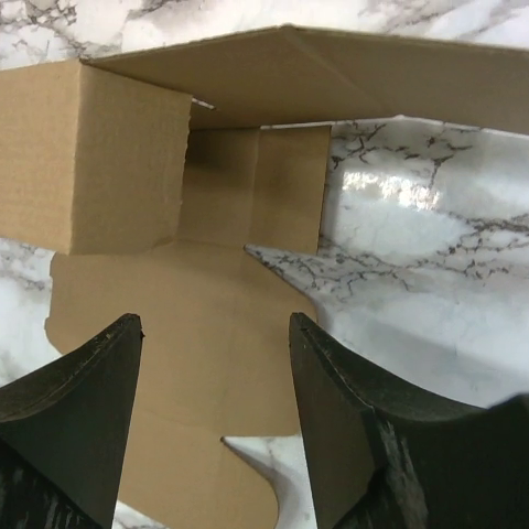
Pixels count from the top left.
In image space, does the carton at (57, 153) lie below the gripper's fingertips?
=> No.
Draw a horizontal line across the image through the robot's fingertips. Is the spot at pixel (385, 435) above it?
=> No.
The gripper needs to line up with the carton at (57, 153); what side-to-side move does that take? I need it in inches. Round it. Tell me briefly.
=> It comes to 2 inches to the left.
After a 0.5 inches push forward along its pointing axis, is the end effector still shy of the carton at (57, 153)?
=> yes
